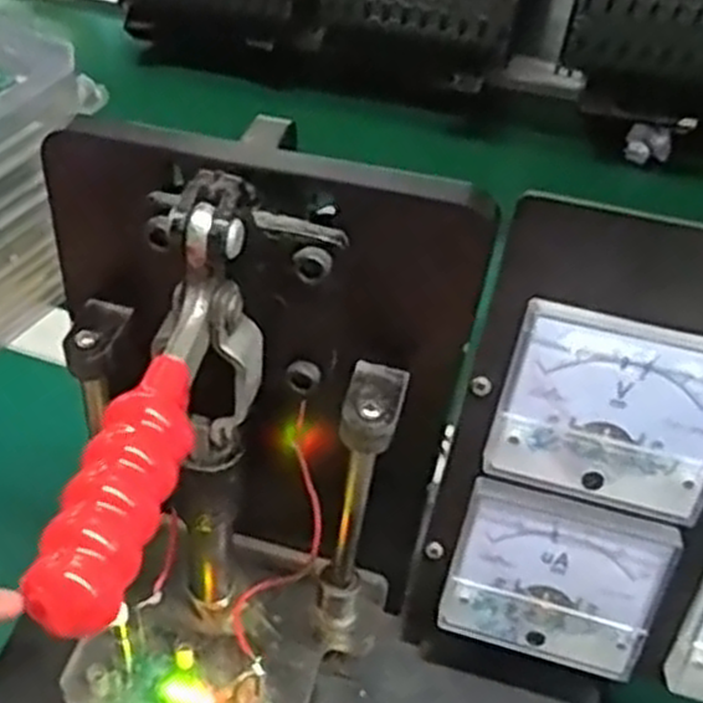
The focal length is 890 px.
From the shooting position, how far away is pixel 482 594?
1.017ft

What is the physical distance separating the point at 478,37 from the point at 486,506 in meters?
0.540

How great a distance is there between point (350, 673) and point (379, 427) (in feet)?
0.423

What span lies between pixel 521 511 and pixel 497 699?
81mm

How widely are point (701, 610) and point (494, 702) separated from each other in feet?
0.264

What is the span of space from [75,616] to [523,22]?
87.1cm

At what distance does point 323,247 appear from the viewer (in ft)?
0.758

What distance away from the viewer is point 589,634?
1.007 feet

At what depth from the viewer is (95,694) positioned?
28.6 centimetres

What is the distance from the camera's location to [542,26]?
90.3 centimetres

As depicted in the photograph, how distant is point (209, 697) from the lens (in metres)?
0.298

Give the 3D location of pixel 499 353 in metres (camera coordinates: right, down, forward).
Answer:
(0.046, 0.001, 0.290)

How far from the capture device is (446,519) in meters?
0.315

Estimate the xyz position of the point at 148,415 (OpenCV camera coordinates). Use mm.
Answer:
(-43, 13, 182)

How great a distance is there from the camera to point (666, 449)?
28.5 centimetres

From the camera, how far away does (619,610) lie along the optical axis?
1.012ft

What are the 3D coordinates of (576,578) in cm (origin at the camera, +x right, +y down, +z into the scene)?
(7.5, 7.6, 30.9)
